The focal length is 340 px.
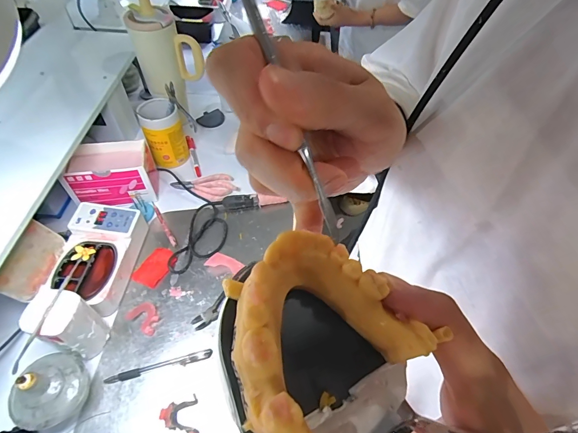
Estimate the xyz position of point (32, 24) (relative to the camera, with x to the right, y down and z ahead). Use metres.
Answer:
(-0.539, -0.405, 0.718)

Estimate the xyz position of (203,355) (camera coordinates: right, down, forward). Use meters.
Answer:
(-0.136, 0.221, 0.547)

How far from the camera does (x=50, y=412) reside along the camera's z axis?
45.2 centimetres

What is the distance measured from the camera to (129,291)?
610 millimetres

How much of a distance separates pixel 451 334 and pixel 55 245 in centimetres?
66.9

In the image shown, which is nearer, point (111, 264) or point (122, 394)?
point (122, 394)

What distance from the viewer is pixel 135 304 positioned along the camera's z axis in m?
0.597

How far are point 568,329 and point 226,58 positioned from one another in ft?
0.641

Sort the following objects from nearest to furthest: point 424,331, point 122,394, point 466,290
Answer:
point 424,331 → point 466,290 → point 122,394

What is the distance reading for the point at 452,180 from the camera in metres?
0.218

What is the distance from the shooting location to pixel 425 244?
0.805 feet

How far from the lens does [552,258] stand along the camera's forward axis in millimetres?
168

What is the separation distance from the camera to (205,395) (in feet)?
1.691

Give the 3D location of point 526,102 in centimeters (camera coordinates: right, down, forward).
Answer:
(13.1, -6.3, 18.5)

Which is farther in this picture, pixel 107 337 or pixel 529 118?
pixel 107 337

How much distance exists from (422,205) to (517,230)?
0.065m

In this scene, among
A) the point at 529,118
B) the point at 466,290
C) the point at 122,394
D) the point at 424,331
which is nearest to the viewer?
the point at 424,331

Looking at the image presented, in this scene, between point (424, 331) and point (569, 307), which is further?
point (569, 307)

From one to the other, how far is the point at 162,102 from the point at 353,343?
0.736 meters

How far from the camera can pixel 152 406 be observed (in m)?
0.502

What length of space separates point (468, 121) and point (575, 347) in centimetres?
13.4

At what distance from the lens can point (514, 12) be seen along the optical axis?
197mm

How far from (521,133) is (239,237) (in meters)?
0.557
